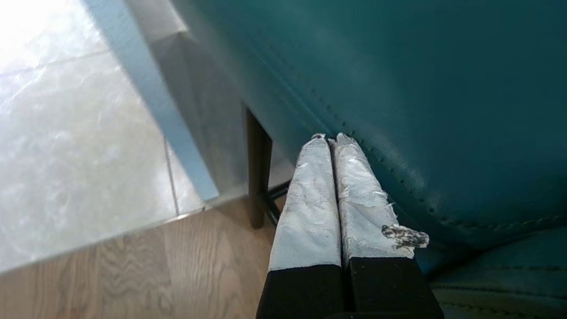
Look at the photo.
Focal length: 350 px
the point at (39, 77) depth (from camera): 105.1 cm
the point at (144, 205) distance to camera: 80.9 cm
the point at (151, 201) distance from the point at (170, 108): 35.5 cm
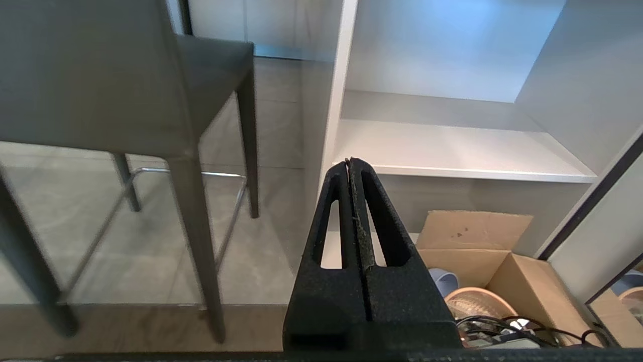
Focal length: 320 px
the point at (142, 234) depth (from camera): 102.8 cm
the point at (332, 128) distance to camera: 55.8 cm
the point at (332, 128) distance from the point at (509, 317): 60.4 cm
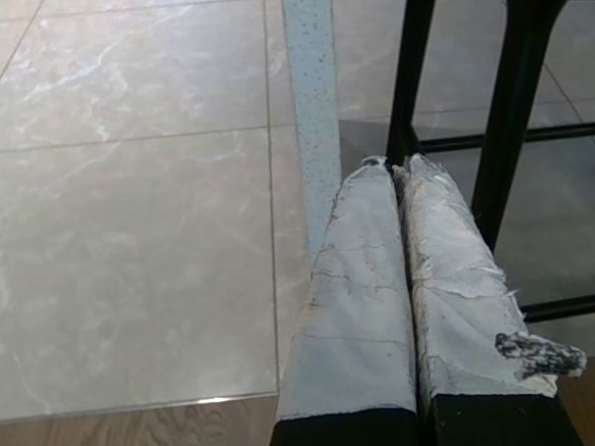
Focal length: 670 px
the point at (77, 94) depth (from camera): 151.5 cm
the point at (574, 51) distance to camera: 149.9 cm
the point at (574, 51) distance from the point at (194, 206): 95.4 cm
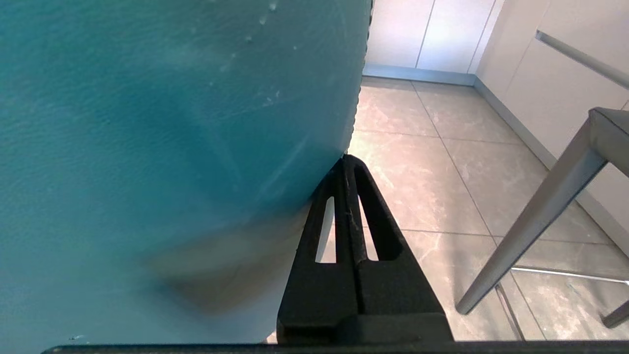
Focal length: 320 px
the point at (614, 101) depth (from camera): 108.3 cm
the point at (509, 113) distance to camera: 167.7 cm
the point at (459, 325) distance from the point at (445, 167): 73.1 cm
